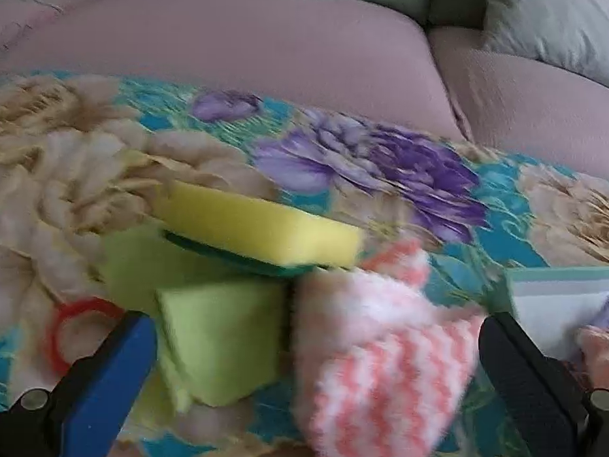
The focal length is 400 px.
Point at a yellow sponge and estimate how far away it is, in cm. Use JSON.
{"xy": [260, 229], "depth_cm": 16.1}
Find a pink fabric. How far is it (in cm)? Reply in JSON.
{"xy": [340, 53], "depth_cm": 53.2}
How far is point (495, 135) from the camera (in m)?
0.478
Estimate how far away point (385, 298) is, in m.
0.196
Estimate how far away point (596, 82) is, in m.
0.664
